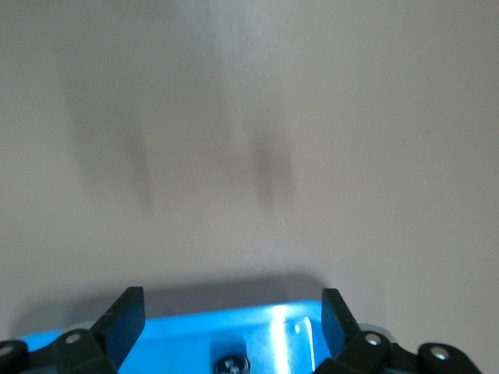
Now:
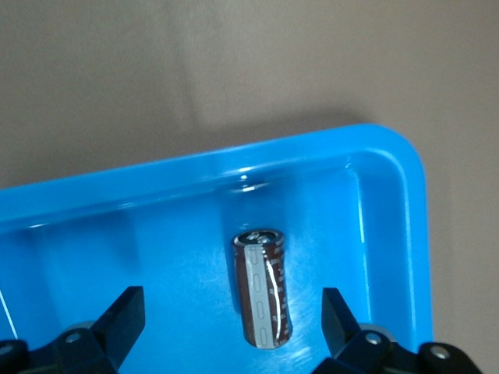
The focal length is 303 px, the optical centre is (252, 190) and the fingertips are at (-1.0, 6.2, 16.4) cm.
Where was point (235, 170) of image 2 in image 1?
[216, 326]
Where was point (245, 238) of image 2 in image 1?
[222, 365]
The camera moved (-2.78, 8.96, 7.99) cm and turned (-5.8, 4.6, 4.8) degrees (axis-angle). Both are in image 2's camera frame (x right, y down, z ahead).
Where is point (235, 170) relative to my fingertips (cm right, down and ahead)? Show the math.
Match in image 1: (216, 326)
Lens distortion: small
Corrected for the turn = (216, 326) rotated by (5.8, -4.6, -4.8) degrees = (203, 295)
Disparity in y = 295 - 170 = 125 px
Pixels from centre = 295 - 190 = 105 px
Depth = (focal length * move down - pixels from centre * move ahead) / disparity = (303 * 8.96 - 105 * 7.99) / 125 = (2714.88 - 838.95) / 125 = 1875.93 / 125 = 15.0 cm
Right of the camera = (x - centre x) * depth / focal length = (235 - 252) * 15.0 / 303 = -0.8 cm
Down from the camera = (y - centre y) * depth / focal length = (170 - 190) * 15.0 / 303 = -1.0 cm
Offset = (right, down, depth) - fingertips = (-0.8, -1.0, 15.0) - (-1.0, 6.2, 16.4) = (0.2, -7.2, -1.4) cm
If I closed now, would that point be between the fingertips? no
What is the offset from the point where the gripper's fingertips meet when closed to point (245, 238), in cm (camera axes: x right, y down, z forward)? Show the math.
Match in image 1: (222, 365)
Lens distortion: small
Corrected for the turn = (222, 365) rotated by (5.8, -4.6, -4.8) degrees = (212, 330)
Disparity in y = 330 - 238 = 92 px
Pixels from centre = 330 - 190 = 140 px
Depth = (focal length * move down - pixels from centre * move ahead) / disparity = (303 * 8.96 - 140 * 7.99) / 92 = (2714.88 - 1118.6) / 92 = 1596.28 / 92 = 17.4 cm
Right of the camera = (x - centre x) * depth / focal length = (245 - 252) * 17.4 / 303 = -0.4 cm
Down from the camera = (y - centre y) * depth / focal length = (238 - 190) * 17.4 / 303 = 2.8 cm
Offset = (right, down, depth) - fingertips = (-0.4, 2.8, 17.4) - (-1.0, 6.2, 16.4) = (0.6, -3.4, 1.0) cm
If I closed now, would that point be between the fingertips? no
